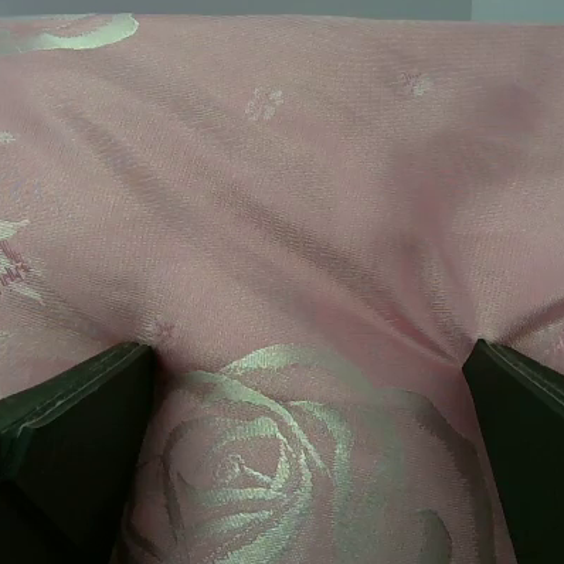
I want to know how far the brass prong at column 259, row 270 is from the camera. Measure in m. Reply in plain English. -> I can't spot any brass prong.
